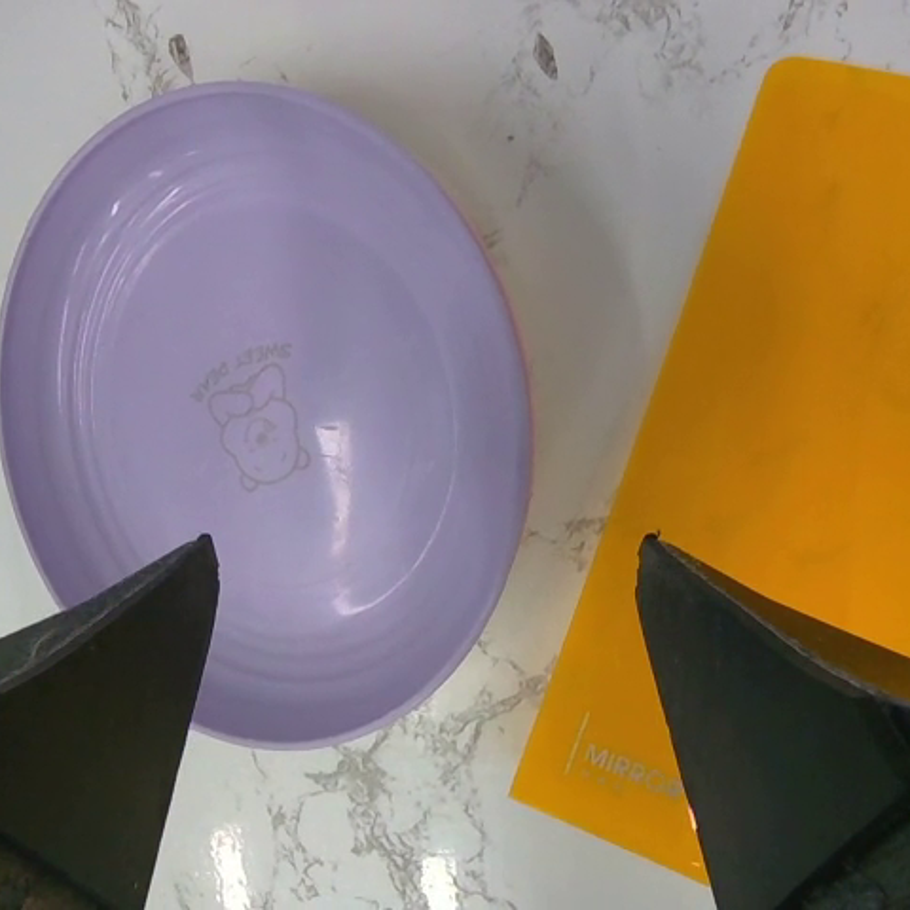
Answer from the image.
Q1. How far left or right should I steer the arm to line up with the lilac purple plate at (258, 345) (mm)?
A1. Best guess: 59 mm left.

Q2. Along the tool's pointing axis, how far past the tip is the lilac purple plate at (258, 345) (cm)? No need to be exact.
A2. 12 cm forward.

